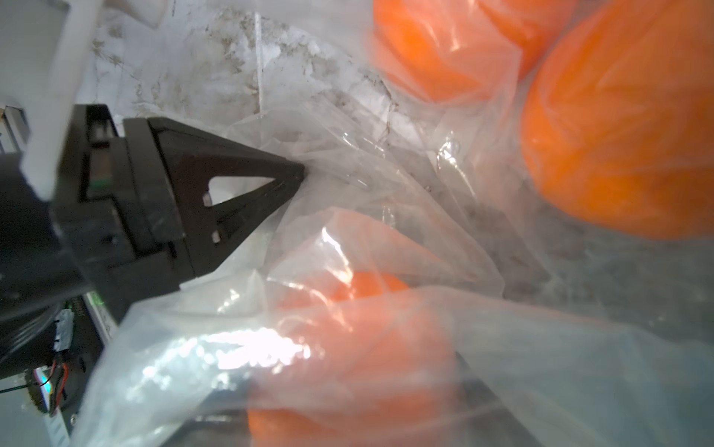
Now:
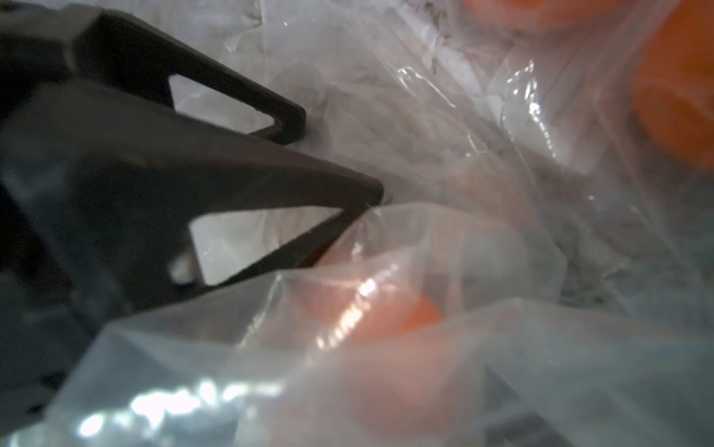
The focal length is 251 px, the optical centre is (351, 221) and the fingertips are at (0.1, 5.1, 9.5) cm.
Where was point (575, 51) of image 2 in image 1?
[483, 122]
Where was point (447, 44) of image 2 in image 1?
[397, 110]
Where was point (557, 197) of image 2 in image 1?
[483, 228]
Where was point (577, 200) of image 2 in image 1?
[496, 231]
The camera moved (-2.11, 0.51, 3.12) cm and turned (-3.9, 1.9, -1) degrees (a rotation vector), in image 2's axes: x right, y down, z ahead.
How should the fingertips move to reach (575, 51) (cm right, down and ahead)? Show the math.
Match in image 1: (483, 122)
Lens distortion: small
Without the rotation = (483, 122) rotated by (3.9, -1.9, 1) degrees = (478, 106)
Parallax in x = 478 - 575 = -97 px
Pixels from centre = 478 - 351 = 127 px
Depth = (focal length * move right - pixels from centre * move ahead) / parallax = (251 * (-2.11) - 127 * 3.12) / (-97) = (-529.61 - 396.24) / (-97) = -925.85 / (-97) = 9.5 cm
Right of the camera: about 8.6 cm
Down from the camera: about -6.0 cm
From the fingertips = (right, down, depth) - fingertips = (8.6, -6.0, 9.5) - (0.1, 5.1, 9.5) = (8.5, -11.1, 0.0) cm
Between the fingers? no
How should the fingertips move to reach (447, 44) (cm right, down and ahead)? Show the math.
Match in image 1: (397, 110)
Lens distortion: small
Without the rotation = (397, 110) rotated by (3.9, -1.9, 1) degrees = (392, 90)
Parallax in x = 392 - 447 = -55 px
Pixels from centre = 392 - 351 = 41 px
Depth = (focal length * move right - pixels from centre * move ahead) / parallax = (251 * (-2.11) - 41 * 3.12) / (-55) = (-529.61 - 127.92) / (-55) = -657.53 / (-55) = 12.0 cm
Right of the camera: about 4.6 cm
Down from the camera: about -7.9 cm
From the fingertips = (right, down, depth) - fingertips = (4.6, -7.9, 12.0) - (0.1, 5.1, 9.5) = (4.5, -13.0, 2.5) cm
Between the fingers? no
